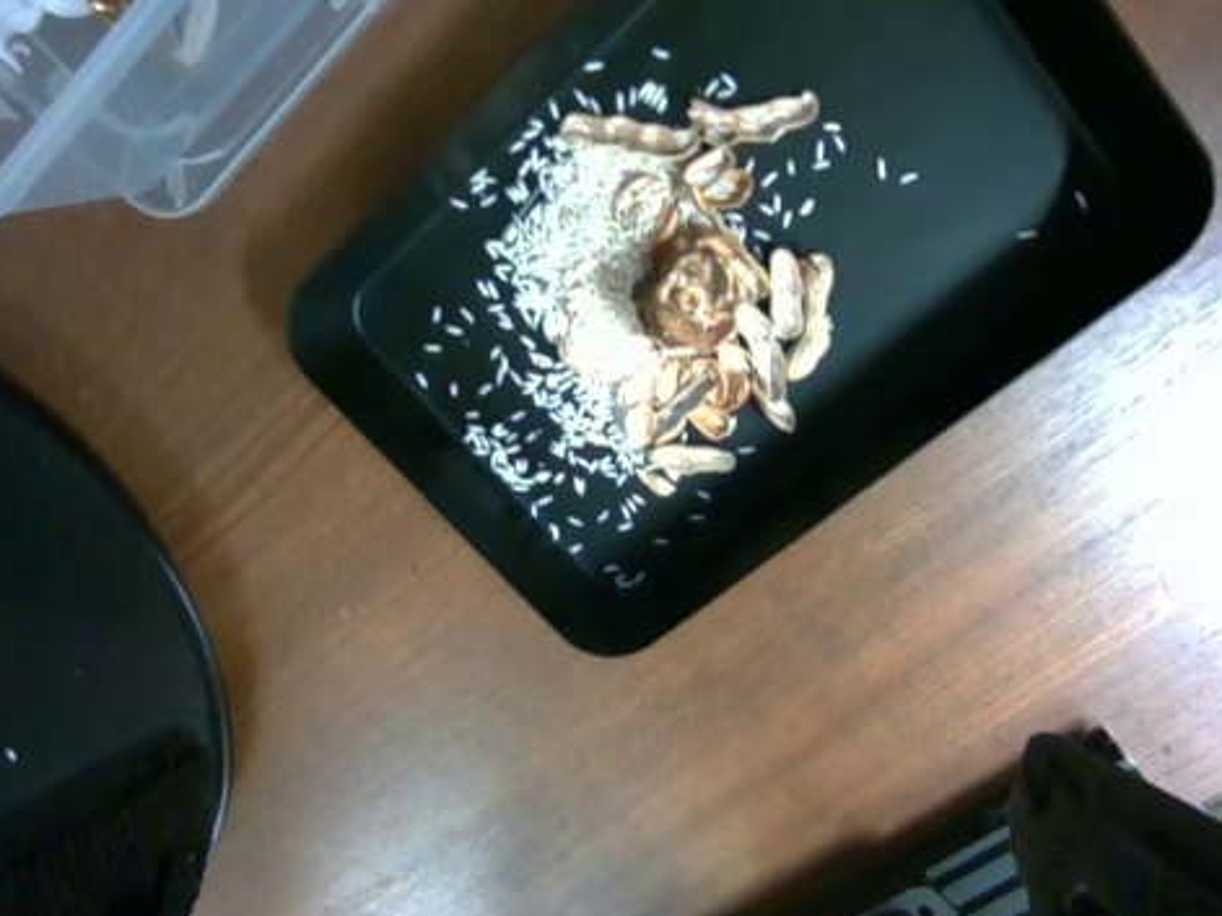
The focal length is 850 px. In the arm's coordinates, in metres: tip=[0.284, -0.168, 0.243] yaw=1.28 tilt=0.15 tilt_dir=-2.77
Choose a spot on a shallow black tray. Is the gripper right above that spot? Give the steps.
Shallow black tray: pixel (987, 92)
Spot straight below the gripper: (667, 363)
Offset right in the image ~ 0.107 m
Offset up in the image ~ 0.097 m
Image right, in the arm's axes = (cos(yaw), sin(yaw)) = (cos(1.28), sin(1.28)) = (0.287, 0.958)
Image up, in the arm's axes = (-sin(yaw), cos(yaw)) = (-0.958, 0.287)
Move = offset right * image right + offset up * image up = 0.107 * (0.287, 0.958) + 0.097 * (-0.958, 0.287) = (-0.062, 0.130) m
Target = tip + move = (0.284, -0.168) + (-0.062, 0.130) = (0.222, -0.038) m
Length of the move = sqrt((-0.062)**2 + 0.130**2) = 0.144 m
Lined up (within 0.02 m)? 0.144 >= 0.02, so no
